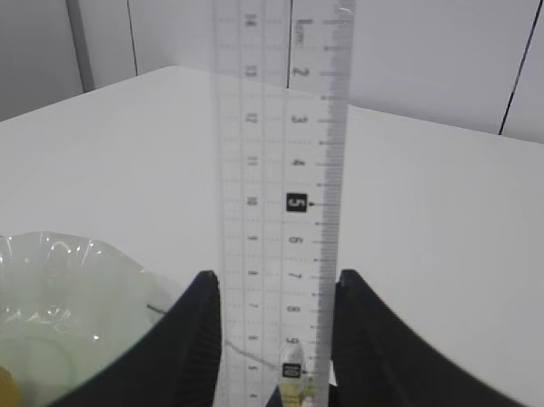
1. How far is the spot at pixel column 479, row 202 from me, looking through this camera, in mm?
Close to 539 mm.
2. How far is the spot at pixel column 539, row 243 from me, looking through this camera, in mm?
Close to 470 mm.
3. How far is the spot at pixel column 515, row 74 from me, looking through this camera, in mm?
Close to 681 mm.
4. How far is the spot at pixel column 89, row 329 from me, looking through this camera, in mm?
Close to 354 mm.
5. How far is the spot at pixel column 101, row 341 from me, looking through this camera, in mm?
Close to 342 mm.
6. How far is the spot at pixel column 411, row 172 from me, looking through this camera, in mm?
Close to 599 mm.
